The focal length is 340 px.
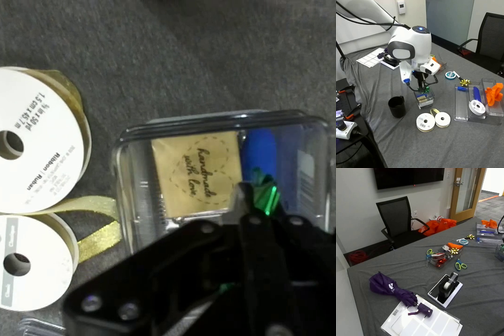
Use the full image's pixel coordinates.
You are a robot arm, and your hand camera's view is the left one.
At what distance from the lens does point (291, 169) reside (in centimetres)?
18.8

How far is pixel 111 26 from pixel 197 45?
0.058m

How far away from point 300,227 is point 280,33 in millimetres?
160

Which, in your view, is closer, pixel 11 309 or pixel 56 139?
pixel 56 139

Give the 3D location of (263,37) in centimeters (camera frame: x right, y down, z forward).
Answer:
(6.5, -9.0, 23.0)

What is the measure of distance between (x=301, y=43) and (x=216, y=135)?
0.098 metres

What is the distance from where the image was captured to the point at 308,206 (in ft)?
0.582

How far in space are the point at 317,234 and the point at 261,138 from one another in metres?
0.096

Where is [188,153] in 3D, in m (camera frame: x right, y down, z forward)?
(0.012, -0.009, 0.202)

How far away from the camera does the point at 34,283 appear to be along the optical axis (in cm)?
27.5

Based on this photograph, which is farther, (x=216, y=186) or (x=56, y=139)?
(x=56, y=139)

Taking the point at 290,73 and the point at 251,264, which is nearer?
the point at 251,264

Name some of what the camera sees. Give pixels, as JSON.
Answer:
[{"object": "clear plastic box", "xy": [326, 173]}]

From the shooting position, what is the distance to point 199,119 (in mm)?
184

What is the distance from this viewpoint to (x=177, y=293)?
0.350ft

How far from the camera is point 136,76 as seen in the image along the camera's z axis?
24.1 cm

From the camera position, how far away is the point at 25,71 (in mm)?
228

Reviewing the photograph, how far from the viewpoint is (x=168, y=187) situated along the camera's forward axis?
21.0cm
